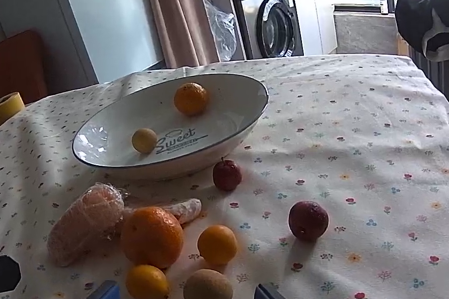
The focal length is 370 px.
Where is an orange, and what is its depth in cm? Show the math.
Position in the image: (152, 234)
Opposite edges: (121, 231), (183, 242)
Apparent size = √((183 − 121)² + (242 − 231)²) = 63 px
Actual size ≈ 4.1 cm
Distance = focal length × actual size / apparent size = 370 × 4.1 / 63 = 24.1 cm
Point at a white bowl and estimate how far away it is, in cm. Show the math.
Position in the image: (242, 102)
Opposite edges: (77, 158), (267, 99)
Apparent size = √((267 − 77)² + (158 − 99)²) = 199 px
Actual size ≈ 19.0 cm
Distance = focal length × actual size / apparent size = 370 × 19.0 / 199 = 35.3 cm
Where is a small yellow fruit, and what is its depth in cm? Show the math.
Position in the image: (146, 285)
Opposite edges: (125, 284), (168, 284)
Apparent size = 168 − 125 = 43 px
Actual size ≈ 2.7 cm
Distance = focal length × actual size / apparent size = 370 × 2.7 / 43 = 23.2 cm
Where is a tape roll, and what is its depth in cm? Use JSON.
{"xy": [4, 108], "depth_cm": 63.6}
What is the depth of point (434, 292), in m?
0.167
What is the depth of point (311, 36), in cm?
214.7
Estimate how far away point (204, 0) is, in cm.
131.5
